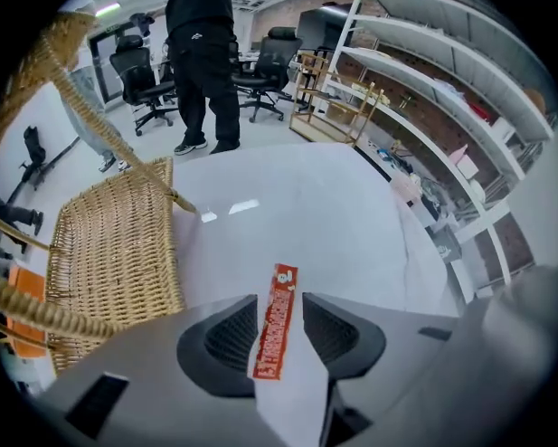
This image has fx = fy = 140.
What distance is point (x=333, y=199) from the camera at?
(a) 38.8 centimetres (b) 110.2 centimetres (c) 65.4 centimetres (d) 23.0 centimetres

d

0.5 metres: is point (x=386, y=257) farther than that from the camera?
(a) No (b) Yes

a

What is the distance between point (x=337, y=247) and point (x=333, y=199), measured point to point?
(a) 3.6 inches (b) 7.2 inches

a

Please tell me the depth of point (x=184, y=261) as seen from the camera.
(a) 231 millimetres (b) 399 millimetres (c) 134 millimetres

c

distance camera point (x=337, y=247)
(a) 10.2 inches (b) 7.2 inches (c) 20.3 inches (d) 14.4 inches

b

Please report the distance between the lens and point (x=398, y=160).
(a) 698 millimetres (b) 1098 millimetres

b

